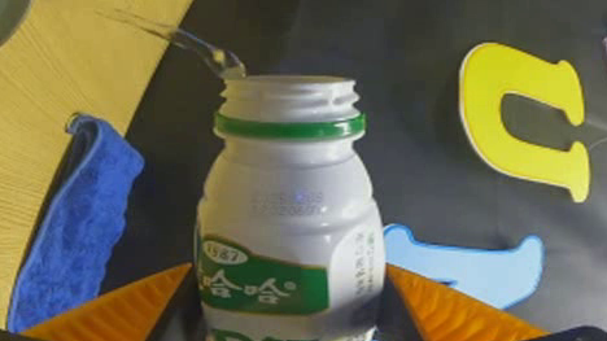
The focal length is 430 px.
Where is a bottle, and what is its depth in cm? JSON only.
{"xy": [288, 230], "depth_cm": 11.0}
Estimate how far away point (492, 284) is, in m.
0.483
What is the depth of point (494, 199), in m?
0.524
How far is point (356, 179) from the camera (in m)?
0.119
